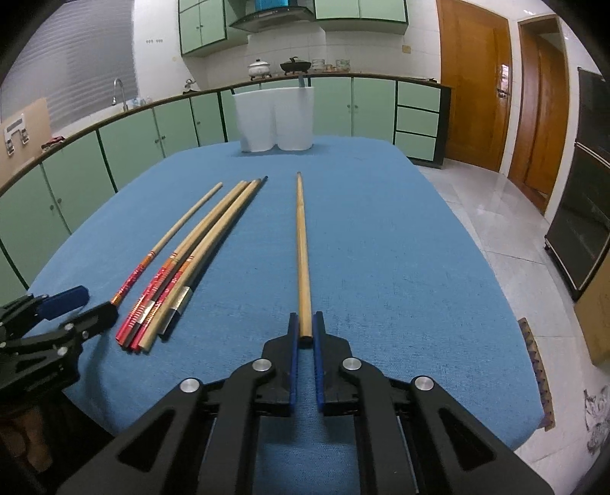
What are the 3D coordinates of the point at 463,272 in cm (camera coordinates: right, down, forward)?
(12.4, 1.0, 15.4)

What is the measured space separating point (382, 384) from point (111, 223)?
37.9 centimetres

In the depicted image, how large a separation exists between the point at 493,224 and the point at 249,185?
1481 millimetres

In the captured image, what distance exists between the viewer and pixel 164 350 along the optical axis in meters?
0.118

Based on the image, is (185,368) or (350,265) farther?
(350,265)

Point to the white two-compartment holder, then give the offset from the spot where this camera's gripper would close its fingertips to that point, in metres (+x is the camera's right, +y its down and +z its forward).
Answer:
(275,118), offset (-0.057, -0.293, 0.242)

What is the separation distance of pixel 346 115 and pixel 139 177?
1821 millimetres

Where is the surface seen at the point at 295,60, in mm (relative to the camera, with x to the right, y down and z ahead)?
(-93, -1884, 1624)

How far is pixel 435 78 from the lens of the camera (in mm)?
1563

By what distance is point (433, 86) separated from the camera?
1.293 metres

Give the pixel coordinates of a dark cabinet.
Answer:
[583,213]

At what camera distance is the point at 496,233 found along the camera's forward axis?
40.30 inches

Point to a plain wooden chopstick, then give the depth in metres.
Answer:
[302,248], 0.175 metres

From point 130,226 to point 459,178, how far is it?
218.4cm

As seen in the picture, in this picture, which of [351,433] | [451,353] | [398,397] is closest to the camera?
[398,397]

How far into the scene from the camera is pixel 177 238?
0.681 feet

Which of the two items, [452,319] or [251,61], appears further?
[251,61]

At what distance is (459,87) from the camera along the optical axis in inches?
59.66

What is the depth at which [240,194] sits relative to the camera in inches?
10.56

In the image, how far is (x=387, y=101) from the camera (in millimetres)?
1526
